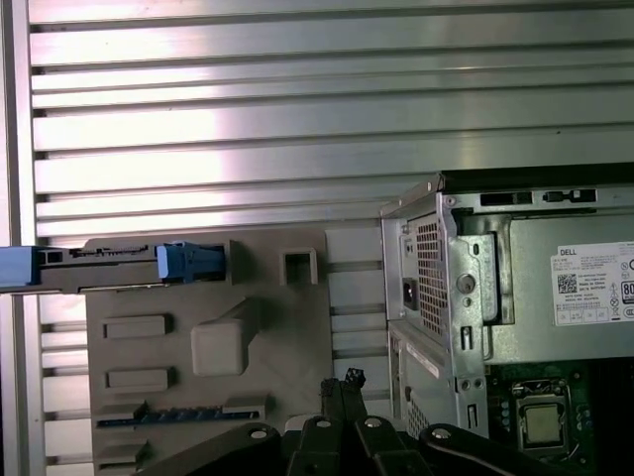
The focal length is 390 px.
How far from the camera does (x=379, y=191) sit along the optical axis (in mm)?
365

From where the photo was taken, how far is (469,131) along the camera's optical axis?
1.208 ft

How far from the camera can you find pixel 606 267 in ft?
0.68

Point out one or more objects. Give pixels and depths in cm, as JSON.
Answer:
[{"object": "stand", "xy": [278, 338], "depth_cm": 35.3}, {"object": "disk", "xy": [100, 266], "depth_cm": 20.5}]

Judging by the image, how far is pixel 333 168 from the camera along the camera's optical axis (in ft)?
1.20

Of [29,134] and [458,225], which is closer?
[458,225]

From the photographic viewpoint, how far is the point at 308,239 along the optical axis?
1.173ft

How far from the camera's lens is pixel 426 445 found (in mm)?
108

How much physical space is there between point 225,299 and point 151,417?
0.381 ft

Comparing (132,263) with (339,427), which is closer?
(339,427)

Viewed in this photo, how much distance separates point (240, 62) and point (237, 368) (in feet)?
0.92

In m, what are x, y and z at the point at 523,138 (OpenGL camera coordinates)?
(0.196, 0.099, -0.369)

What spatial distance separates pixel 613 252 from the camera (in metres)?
0.21

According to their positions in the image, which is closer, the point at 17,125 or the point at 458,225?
the point at 458,225

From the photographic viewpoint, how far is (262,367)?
0.35m

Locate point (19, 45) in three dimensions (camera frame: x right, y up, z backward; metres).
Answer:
(-0.278, 0.184, -0.362)

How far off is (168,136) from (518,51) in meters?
0.34

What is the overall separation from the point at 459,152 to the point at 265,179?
18.3 centimetres
